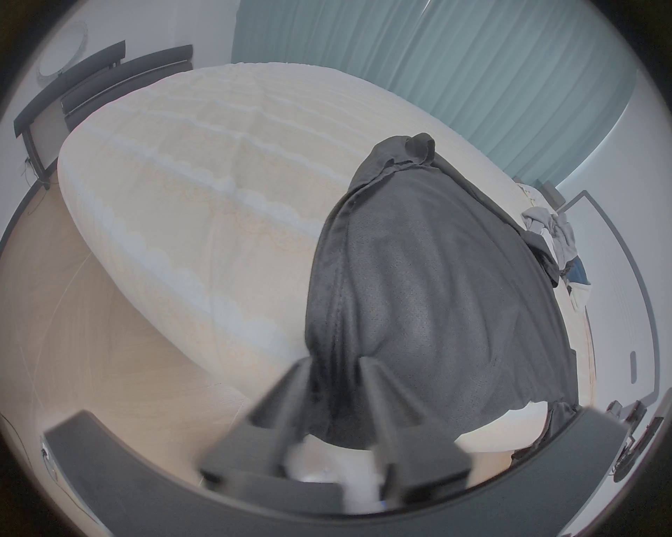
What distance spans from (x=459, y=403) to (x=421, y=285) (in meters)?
0.093

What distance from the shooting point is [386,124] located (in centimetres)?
30.8

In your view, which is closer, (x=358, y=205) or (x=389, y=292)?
(x=389, y=292)

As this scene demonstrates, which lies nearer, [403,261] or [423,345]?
[423,345]

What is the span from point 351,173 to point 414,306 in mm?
140

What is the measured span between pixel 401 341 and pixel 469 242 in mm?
160

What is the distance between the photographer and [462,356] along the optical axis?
11.1cm

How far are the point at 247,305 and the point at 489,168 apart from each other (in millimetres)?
994

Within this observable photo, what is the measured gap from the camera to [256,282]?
9.7 centimetres

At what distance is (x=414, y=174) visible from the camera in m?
0.215

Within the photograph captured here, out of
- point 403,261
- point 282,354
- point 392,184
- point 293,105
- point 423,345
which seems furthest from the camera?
point 293,105

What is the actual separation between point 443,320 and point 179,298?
17.4cm

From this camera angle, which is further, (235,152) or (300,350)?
(235,152)

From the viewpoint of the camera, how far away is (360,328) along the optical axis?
9.9 cm

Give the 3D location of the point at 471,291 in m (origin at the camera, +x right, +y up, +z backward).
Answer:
(0.128, -0.022, -0.145)

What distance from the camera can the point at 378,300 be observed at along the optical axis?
0.111 m

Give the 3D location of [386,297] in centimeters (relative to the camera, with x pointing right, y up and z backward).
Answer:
(3.3, -1.9, -11.3)

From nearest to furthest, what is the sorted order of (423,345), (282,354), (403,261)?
(282,354), (423,345), (403,261)

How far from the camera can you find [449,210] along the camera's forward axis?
0.201m

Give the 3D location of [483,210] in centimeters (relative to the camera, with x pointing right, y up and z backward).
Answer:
(25.5, 9.9, -25.1)

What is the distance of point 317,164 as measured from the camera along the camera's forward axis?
0.165 metres

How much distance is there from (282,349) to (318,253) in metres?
0.060

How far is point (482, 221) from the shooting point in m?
0.226
